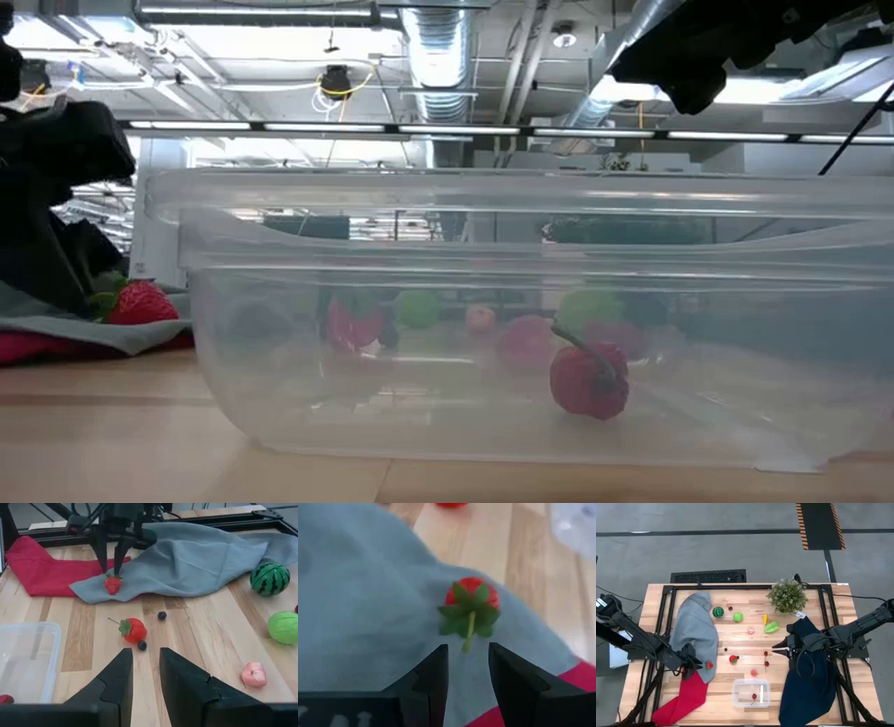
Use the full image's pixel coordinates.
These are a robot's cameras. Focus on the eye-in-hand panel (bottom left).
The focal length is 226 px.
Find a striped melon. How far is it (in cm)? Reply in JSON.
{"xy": [269, 577], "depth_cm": 38.5}
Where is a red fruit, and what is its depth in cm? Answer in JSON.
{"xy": [134, 629], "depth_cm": 34.5}
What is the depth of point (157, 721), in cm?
27.3
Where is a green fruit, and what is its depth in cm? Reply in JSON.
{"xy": [287, 627], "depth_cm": 32.4}
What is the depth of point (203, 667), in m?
0.32
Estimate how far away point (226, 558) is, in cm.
47.7
